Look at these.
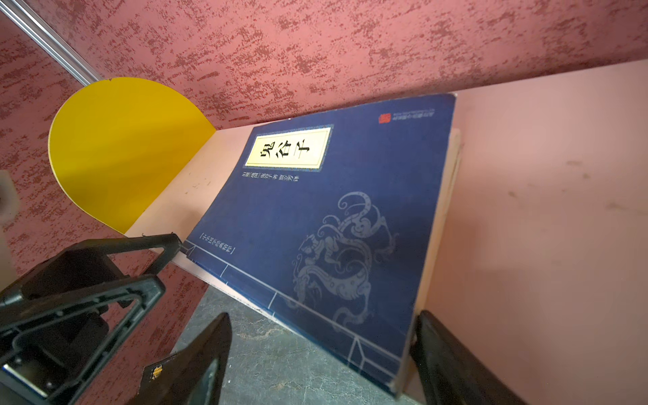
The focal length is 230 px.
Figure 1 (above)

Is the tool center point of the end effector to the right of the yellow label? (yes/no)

Yes.

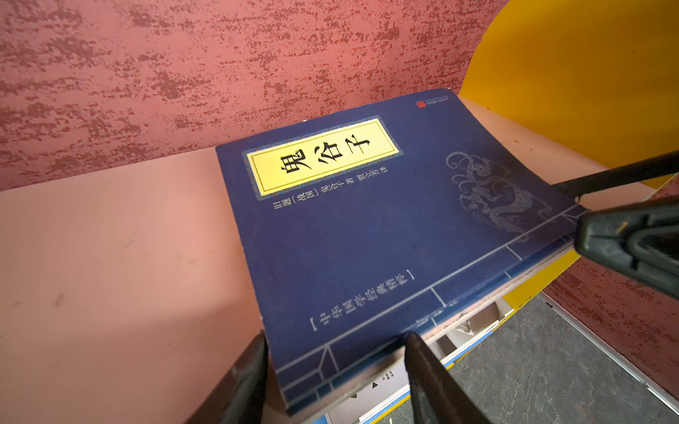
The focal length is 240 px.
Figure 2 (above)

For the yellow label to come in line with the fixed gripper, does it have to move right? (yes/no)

Yes.

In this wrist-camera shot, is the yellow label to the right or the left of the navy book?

Left.

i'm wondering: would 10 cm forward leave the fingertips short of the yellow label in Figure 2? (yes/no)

No.

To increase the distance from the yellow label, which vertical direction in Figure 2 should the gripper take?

Down.

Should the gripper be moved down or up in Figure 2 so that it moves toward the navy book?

Up.

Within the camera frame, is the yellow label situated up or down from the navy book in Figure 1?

Up.

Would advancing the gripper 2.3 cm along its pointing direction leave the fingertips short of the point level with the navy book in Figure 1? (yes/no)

Yes.

